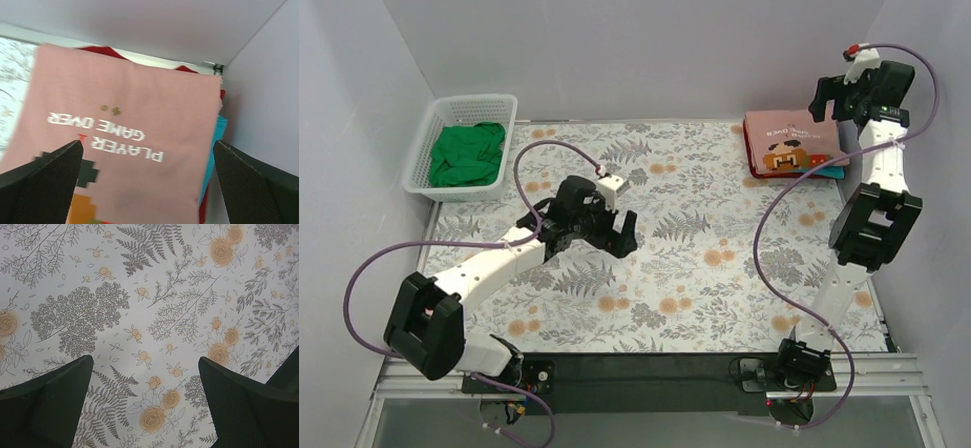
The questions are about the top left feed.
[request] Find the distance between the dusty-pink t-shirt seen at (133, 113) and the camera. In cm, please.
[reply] About 27.4 centimeters
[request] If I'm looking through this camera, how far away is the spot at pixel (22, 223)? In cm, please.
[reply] About 7.9 centimeters
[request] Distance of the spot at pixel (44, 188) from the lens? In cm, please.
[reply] About 9.5 centimeters
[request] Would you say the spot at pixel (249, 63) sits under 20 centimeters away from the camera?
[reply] No
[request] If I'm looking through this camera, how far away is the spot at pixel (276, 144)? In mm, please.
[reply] About 210 millimeters
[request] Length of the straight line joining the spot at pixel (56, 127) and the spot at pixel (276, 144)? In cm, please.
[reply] About 23.3 centimeters
